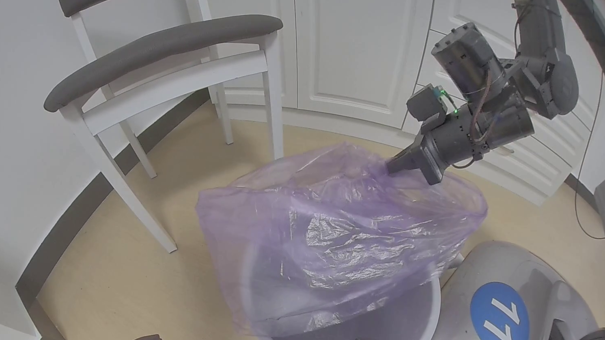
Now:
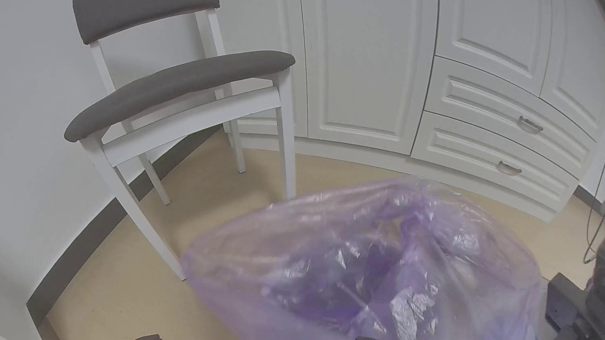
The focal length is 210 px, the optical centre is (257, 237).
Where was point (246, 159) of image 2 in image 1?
[234, 130]
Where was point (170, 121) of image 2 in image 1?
[152, 86]
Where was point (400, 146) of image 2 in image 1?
[392, 119]
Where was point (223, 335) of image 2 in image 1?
[211, 306]
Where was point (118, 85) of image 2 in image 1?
[99, 54]
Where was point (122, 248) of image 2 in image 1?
[109, 224]
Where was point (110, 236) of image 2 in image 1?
[96, 213]
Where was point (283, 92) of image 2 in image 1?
[270, 56]
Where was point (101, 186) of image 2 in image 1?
[85, 160]
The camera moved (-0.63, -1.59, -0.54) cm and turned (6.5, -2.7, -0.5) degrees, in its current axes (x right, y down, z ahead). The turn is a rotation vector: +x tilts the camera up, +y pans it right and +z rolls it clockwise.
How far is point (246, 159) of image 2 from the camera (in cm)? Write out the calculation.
Match in image 1: (234, 130)
Lens distortion: too large to triangulate
Depth by eye ≈ 88.6 cm
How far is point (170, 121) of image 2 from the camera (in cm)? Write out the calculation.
Match in image 1: (152, 86)
Lens distortion: too large to triangulate
Depth by eye ≈ 29.6 cm
